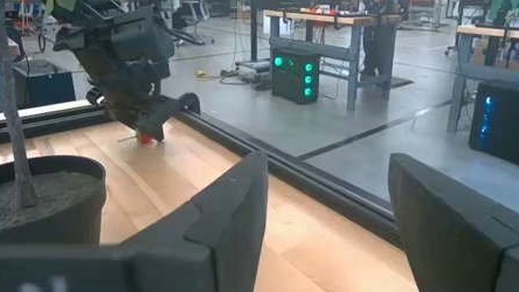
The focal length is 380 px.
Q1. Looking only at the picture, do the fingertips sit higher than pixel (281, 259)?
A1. yes

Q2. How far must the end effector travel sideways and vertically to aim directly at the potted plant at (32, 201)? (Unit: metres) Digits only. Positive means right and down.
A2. (-0.226, 0.122)

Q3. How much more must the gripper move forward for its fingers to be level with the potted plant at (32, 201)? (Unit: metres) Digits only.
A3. 0.170

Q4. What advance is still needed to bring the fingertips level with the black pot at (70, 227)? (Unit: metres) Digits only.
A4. 0.148

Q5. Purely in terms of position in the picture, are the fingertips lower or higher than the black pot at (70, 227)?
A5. higher

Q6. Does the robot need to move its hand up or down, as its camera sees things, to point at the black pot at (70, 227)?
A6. down

